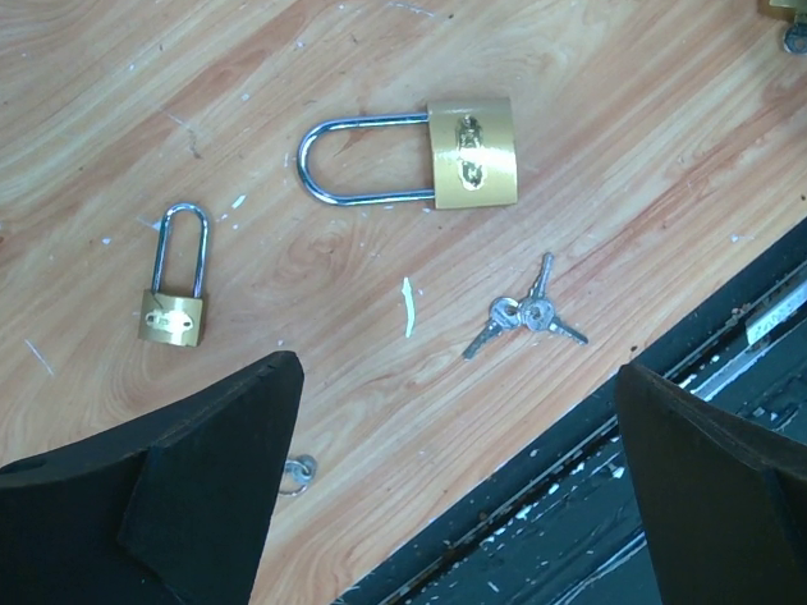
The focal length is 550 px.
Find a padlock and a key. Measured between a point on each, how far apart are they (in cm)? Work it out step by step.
Padlock: pixel (173, 314), depth ≈ 28.3 cm
Key: pixel (504, 320), depth ≈ 32.0 cm
Gap across the image ≈ 17.4 cm
Depth gap = 32.0 − 28.3 = 3.7 cm
Straight-line distance = √(gap across the image² + depth gap²) = √(17.4² + 3.7²) = 17.8 cm
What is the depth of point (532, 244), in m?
0.318
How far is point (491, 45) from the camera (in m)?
0.301
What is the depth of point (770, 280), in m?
0.347
